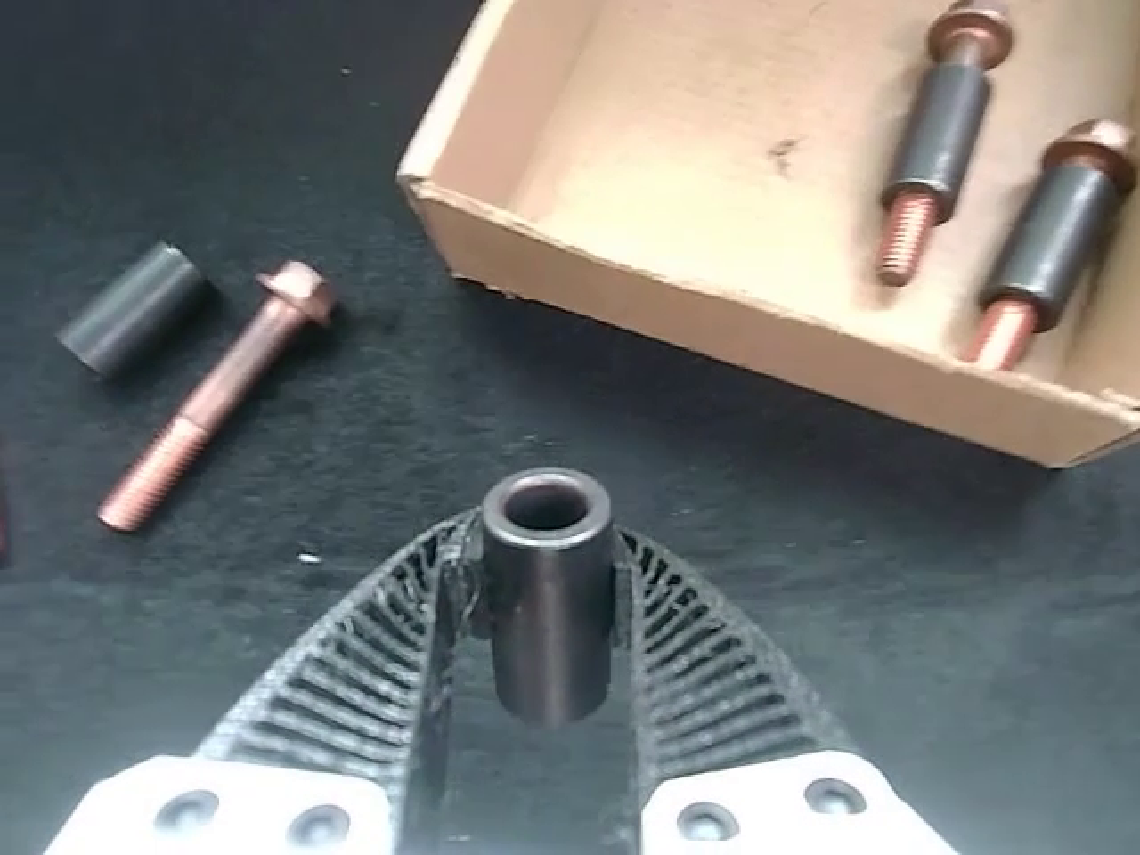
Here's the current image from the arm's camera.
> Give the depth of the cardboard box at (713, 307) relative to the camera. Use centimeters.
16.1 cm
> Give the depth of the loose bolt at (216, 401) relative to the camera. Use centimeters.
18.9 cm
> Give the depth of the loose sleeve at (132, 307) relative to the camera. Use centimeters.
19.2 cm
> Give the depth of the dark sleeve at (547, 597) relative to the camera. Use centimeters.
10.9 cm
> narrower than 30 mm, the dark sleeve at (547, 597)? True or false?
true
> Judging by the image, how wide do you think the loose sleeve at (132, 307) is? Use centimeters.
1.6 cm
